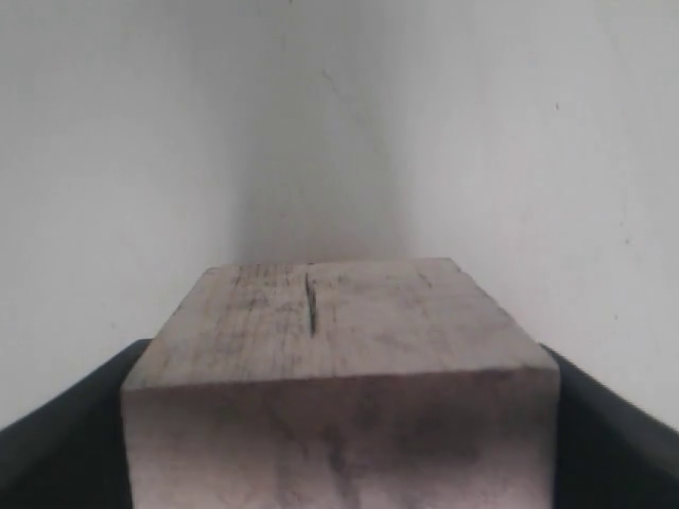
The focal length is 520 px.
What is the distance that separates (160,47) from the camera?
222mm

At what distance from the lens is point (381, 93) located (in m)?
0.230

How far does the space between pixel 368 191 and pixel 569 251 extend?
0.089 metres

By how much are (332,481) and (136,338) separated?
12.3cm

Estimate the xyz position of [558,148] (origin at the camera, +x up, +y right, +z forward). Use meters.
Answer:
(0.038, 0.098, 0.234)

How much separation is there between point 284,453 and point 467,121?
178mm

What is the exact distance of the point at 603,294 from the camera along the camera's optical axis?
8.67 inches

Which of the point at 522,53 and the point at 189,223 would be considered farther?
the point at 522,53

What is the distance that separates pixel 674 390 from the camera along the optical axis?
0.704 ft

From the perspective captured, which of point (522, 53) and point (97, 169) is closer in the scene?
point (97, 169)

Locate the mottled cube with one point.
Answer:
(340, 362)

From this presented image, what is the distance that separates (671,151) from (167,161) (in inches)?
8.77

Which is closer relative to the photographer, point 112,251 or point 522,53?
point 112,251

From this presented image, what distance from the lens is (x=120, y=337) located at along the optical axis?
0.191m

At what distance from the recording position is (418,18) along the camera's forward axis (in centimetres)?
24.2

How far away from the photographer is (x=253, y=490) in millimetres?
93

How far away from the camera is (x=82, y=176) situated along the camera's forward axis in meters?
0.204

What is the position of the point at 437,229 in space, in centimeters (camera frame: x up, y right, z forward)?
(0.2, 4.2, 21.8)
